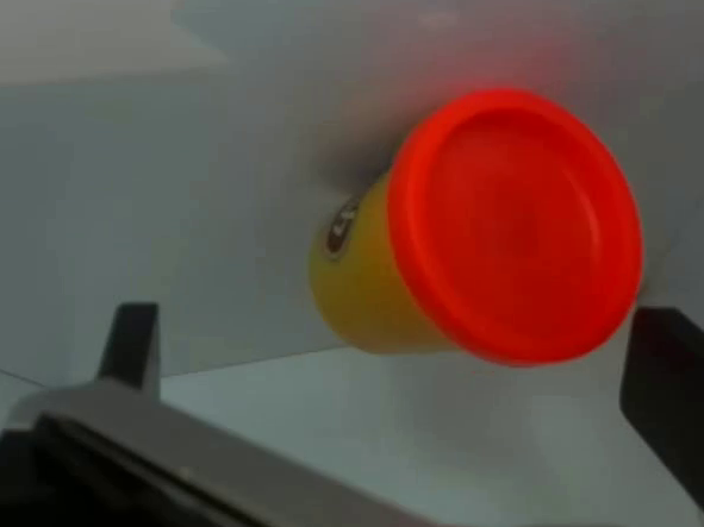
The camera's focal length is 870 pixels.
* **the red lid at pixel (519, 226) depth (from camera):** 17.2 cm
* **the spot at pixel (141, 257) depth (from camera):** 22.5 cm
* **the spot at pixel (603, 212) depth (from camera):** 17.6 cm
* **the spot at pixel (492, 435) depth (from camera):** 35.6 cm
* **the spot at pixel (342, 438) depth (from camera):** 36.0 cm
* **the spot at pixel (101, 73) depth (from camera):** 13.9 cm
